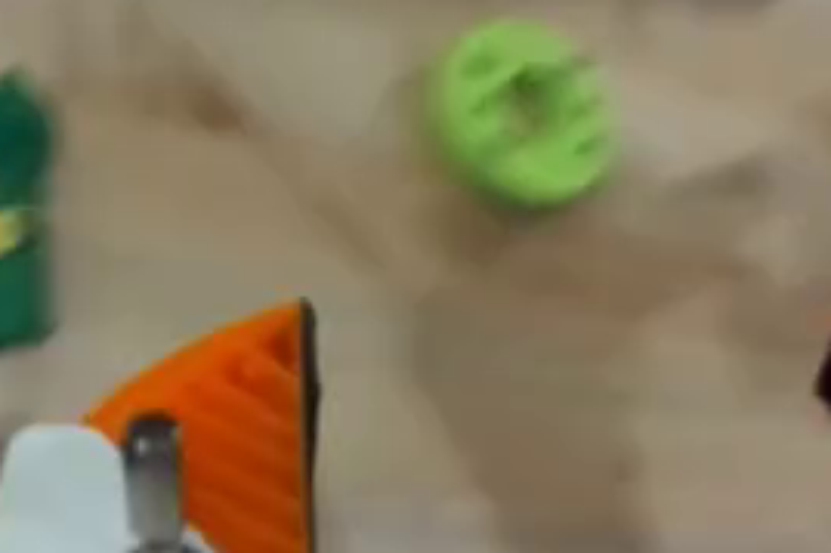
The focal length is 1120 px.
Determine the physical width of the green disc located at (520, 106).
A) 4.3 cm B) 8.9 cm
B
